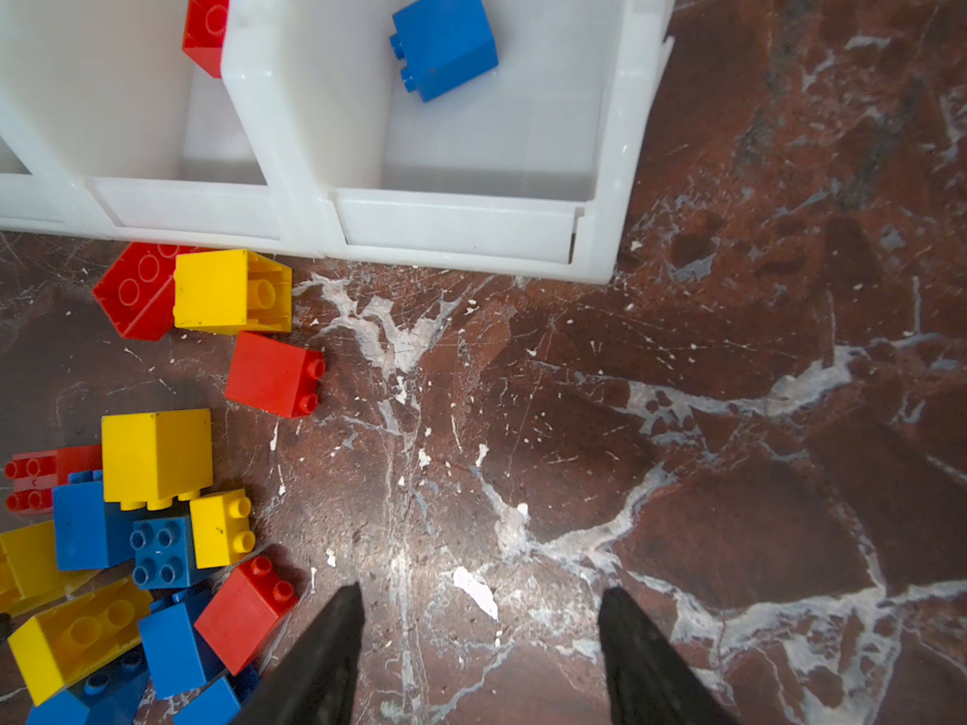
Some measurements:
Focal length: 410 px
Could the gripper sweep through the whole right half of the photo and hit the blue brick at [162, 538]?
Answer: No.
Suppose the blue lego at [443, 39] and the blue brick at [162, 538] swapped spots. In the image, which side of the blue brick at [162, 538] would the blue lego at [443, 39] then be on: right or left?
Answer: Left.
